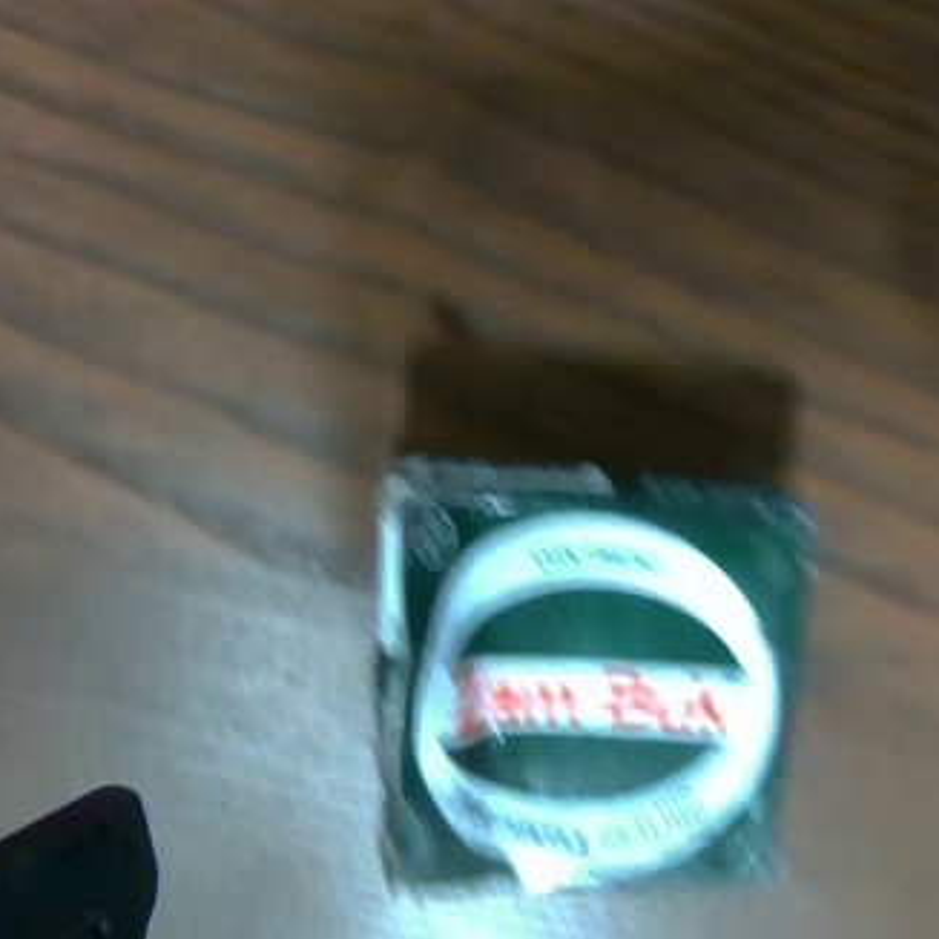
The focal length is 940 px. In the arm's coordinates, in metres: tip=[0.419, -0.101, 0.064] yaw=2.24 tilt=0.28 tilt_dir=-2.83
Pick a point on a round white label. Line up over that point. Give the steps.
Round white label: pixel (567, 839)
Going straight down, the gripper lands at: (562, 697)
Error right in the image ≈ 0.000 m
Error up in the image ≈ -0.023 m
Image right, in the arm's axes = (cos(yaw), sin(yaw)) = (cos(2.24), sin(2.24)) = (-0.620, 0.784)
Image up, in the arm's axes = (-sin(yaw), cos(yaw)) = (-0.784, -0.620)
Move = error right · image right + error up · image up = 0.000 · (-0.620, 0.784) + (-0.023) · (-0.784, -0.620) = (0.018, 0.014) m
New position = tip + move = (0.419, -0.101) + (0.018, 0.014) = (0.437, -0.087) m
Length of the move = √(0.018² + 0.014²) = 0.023 m
Lined up before moving (within 0.02 m)? 0.023 ≥ 0.02, so no
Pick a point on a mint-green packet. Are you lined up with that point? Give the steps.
Mint-green packet: pixel (592, 590)
Going straight down, the gripper lands at: (562, 697)
Error right in the image ≈ 0.005 m
Error up in the image ≈ 0.015 m
Image right, in the arm's axes = (cos(yaw), sin(yaw)) = (cos(2.24), sin(2.24)) = (-0.620, 0.784)
Image up, in the arm's axes = (-sin(yaw), cos(yaw)) = (-0.784, -0.620)
Move = error right · image right + error up · image up = 0.005 · (-0.620, 0.784) + 0.015 · (-0.784, -0.620) = (-0.015, -0.005) m
New position = tip + move = (0.419, -0.101) + (-0.015, -0.005) = (0.404, -0.106) m
Length of the move = √((-0.015)² + (-0.005)²) = 0.016 m
Lined up (within 0.02 m)? 0.016 < 0.02, so yes
